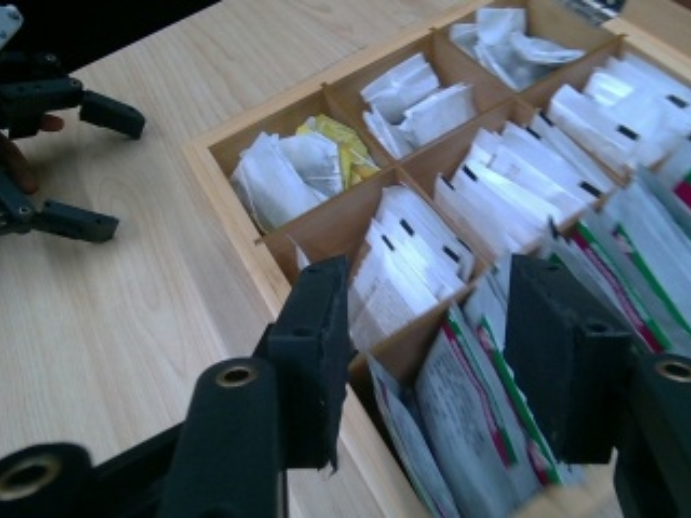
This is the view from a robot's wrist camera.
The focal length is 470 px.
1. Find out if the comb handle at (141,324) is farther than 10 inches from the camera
I can't spot any comb handle.
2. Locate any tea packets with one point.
(473,406)
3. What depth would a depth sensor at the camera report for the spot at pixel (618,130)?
7.9 inches
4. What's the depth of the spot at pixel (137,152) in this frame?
14.2 inches
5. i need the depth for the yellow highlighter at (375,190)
I can't answer that: there isn't a yellow highlighter in the photo.
